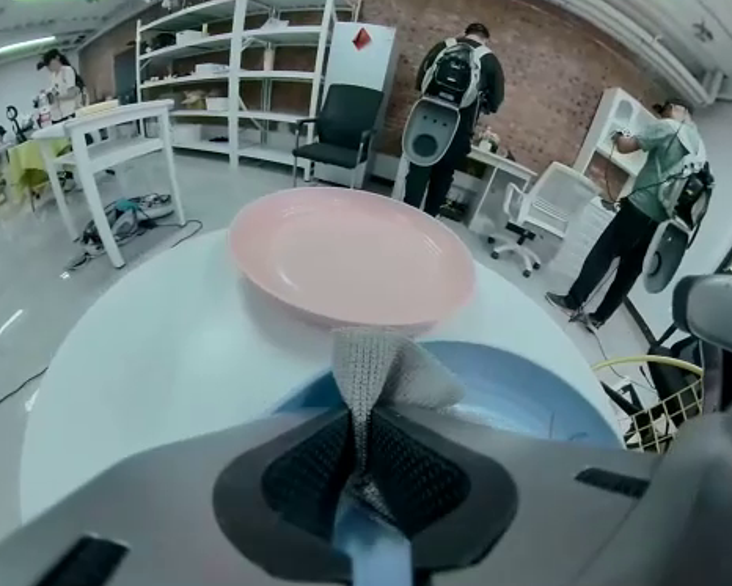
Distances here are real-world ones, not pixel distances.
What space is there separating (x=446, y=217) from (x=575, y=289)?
4.335 feet

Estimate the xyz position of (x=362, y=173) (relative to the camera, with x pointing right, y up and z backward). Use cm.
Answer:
(-3.1, 110.0, -203.7)

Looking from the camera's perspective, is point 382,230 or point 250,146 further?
point 250,146

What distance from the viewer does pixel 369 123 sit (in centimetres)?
161.2

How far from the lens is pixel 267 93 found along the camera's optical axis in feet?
6.81

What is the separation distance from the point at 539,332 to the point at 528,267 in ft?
6.02

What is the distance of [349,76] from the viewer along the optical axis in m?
1.52

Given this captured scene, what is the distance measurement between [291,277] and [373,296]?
8.0 cm

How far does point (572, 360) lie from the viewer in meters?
0.21

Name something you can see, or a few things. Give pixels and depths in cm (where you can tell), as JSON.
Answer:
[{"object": "round white table", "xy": [150, 366], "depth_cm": 12.5}, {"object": "blue plate", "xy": [542, 390]}, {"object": "grey cloth", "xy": [382, 369]}, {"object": "pink plate", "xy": [349, 255], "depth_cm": 26.2}]

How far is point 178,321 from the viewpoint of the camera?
6.09 inches

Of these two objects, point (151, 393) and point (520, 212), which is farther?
point (520, 212)

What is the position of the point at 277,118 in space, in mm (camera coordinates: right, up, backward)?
(-828, 1647, -1840)

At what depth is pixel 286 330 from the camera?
0.561 feet

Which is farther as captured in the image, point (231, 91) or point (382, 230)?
point (231, 91)

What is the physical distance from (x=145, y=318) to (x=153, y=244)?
58.39 inches

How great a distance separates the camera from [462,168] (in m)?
2.16

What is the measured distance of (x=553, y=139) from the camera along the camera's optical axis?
1780 millimetres
